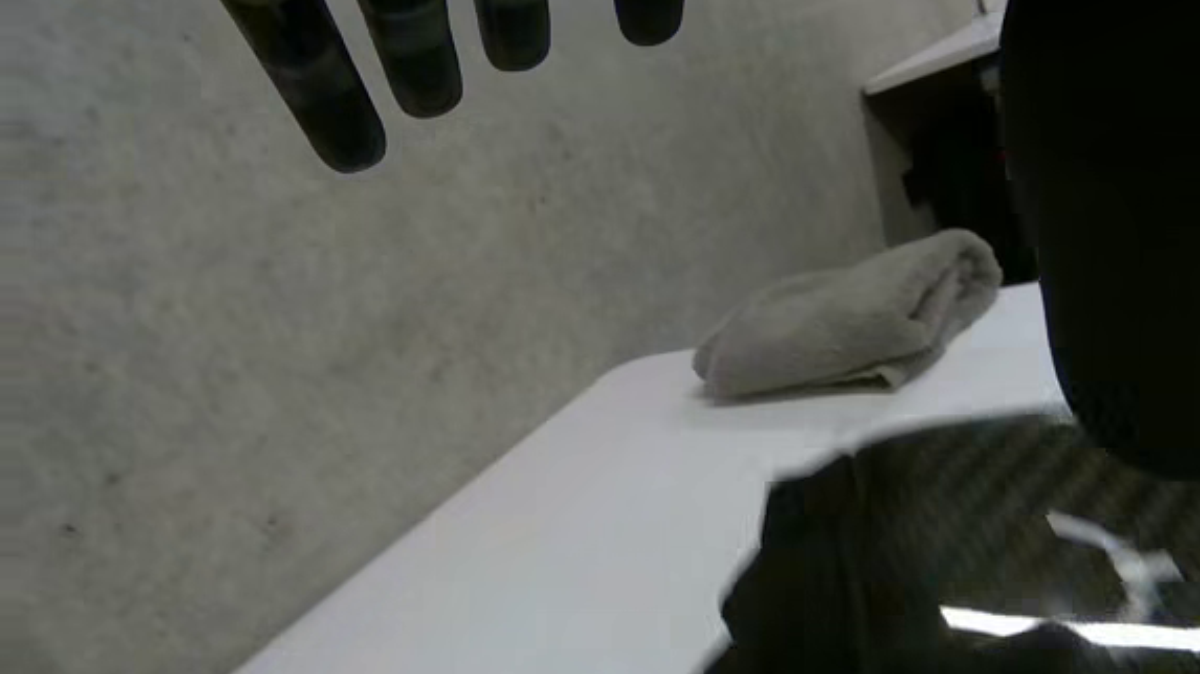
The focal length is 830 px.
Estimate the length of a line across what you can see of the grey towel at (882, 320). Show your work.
Physical span ≈ 26.0 cm
Edges: (700, 376), (1000, 284)
Span in pixels = √((1000 − 700)² + (376 − 284)²) = 314 px
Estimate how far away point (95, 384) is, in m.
0.563
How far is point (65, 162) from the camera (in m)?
0.566
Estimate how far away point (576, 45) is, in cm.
100.8
